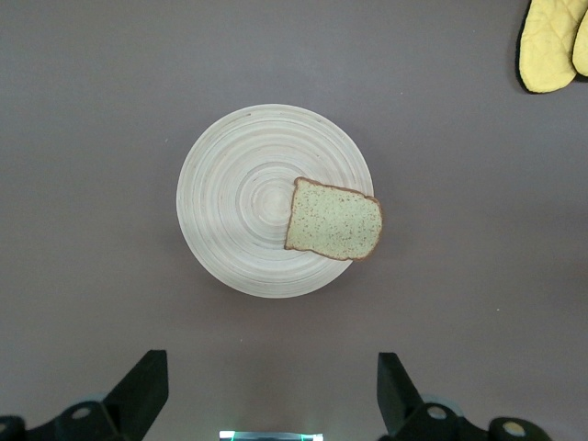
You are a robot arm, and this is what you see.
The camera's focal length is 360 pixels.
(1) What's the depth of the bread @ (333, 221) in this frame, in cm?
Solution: I'd estimate 54.4 centimeters.
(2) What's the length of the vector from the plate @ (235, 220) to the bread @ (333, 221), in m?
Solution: Just about 0.156 meters.
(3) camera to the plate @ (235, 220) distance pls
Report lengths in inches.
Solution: The camera is 22.5 inches from the plate @ (235, 220).
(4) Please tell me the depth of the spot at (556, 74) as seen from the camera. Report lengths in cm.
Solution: Approximately 53.1 centimeters.
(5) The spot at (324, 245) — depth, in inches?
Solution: Approximately 21.7 inches.
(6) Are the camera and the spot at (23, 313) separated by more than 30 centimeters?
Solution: Yes
